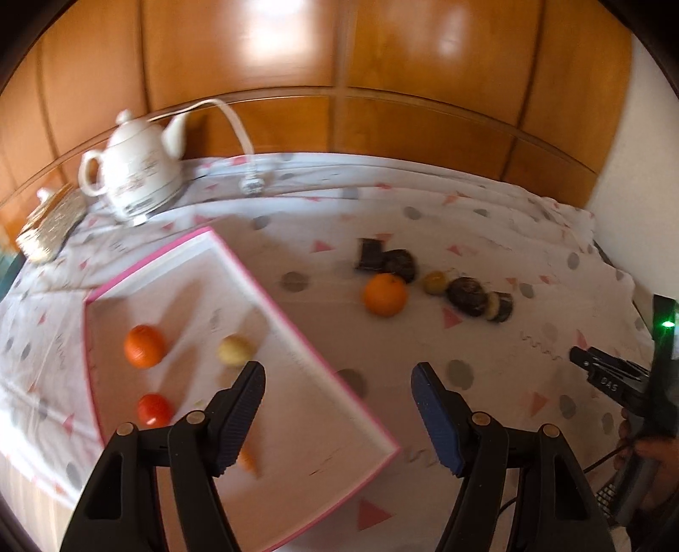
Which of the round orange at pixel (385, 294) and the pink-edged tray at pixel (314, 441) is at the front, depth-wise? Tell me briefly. That's the pink-edged tray.
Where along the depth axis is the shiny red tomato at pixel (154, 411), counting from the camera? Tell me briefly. 141 mm, roughly.
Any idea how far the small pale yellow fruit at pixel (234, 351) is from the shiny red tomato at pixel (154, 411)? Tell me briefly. 81 mm or so.
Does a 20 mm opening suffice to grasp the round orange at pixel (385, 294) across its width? no
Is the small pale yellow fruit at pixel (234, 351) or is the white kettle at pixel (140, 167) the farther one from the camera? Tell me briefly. The white kettle, I'd say.
